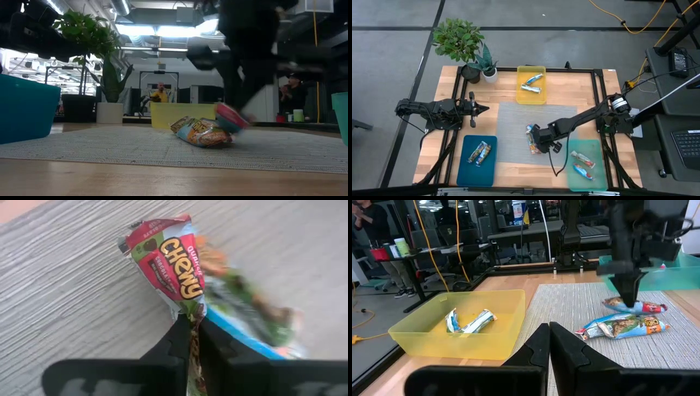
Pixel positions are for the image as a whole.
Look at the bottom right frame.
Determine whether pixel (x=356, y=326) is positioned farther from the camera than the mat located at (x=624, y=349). Yep
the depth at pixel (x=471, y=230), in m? 2.192 m
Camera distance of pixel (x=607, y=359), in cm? 6.2 cm
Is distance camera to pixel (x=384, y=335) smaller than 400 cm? Yep
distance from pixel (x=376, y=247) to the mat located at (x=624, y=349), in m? 3.014 m
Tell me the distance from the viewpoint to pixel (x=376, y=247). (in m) 2.280 m
